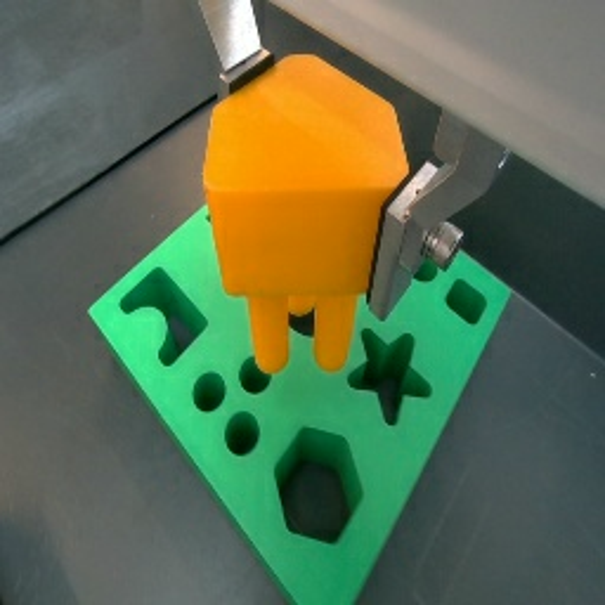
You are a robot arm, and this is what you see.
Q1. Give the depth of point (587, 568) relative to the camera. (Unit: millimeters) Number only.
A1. 246

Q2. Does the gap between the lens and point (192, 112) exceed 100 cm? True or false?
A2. False

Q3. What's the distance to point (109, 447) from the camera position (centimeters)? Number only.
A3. 27.2

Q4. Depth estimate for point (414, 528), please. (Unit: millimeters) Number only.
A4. 254

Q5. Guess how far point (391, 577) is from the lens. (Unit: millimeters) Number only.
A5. 240

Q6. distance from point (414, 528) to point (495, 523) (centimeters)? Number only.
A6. 5.8

